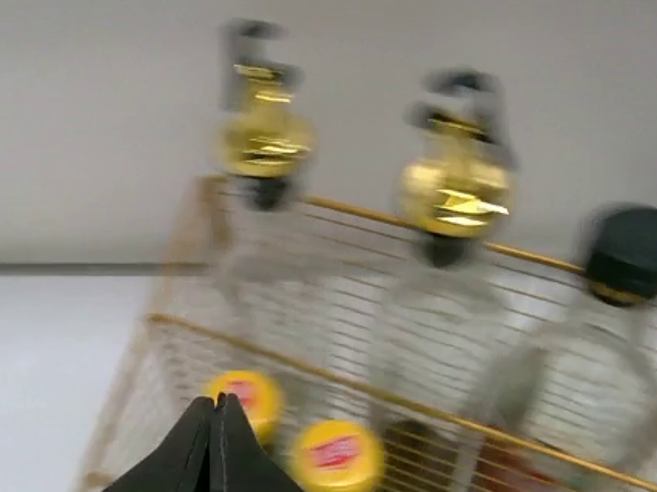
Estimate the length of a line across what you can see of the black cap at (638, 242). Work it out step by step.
Physical size ≈ 3.4 cm
Edge pixels: (609, 301), (655, 209)
Size in the image = √((655 − 609)² + (301 − 209)²) = 103 px
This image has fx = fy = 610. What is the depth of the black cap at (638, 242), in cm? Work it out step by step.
Depth = focal length × physical size / size in the image = 610 × 3.4 / 103 = 20.1 cm
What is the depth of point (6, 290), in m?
0.626
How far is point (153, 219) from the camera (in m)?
0.594
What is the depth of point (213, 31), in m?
0.444
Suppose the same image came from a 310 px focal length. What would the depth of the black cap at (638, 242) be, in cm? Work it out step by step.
Depth = focal length × physical size / size in the image = 310 × 3.4 / 103 = 10.2 cm
